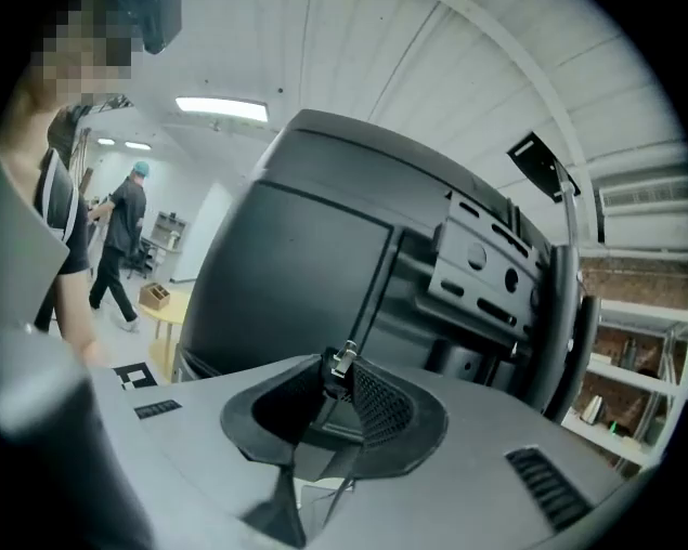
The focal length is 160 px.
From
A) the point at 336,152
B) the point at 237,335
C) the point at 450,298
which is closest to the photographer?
the point at 450,298

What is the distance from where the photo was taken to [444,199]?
0.827ft

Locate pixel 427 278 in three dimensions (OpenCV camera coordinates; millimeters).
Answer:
(125, 6, 232)

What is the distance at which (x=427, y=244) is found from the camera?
23.6 cm

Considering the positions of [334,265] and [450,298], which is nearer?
[450,298]

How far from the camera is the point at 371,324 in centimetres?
21.7

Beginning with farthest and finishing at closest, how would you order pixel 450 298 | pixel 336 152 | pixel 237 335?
1. pixel 336 152
2. pixel 237 335
3. pixel 450 298

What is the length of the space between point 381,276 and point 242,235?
21.7cm

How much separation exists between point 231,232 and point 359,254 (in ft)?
0.665

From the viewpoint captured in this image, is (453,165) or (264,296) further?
(453,165)

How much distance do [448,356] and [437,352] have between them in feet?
0.059

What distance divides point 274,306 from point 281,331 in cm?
3.5

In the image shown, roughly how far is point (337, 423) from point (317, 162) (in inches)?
16.46

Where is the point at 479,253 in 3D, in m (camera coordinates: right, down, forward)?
(0.145, -0.022, 0.147)

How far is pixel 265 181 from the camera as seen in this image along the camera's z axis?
9.18 inches

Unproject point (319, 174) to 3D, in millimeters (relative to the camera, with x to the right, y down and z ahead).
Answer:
(-40, -162, 239)

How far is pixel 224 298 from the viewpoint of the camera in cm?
21.1

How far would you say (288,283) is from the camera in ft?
0.715

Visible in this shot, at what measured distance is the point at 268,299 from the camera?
8.42 inches

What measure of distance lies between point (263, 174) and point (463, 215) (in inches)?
11.65

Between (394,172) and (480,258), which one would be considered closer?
(480,258)

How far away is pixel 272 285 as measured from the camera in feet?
0.710

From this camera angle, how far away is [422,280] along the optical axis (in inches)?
9.09
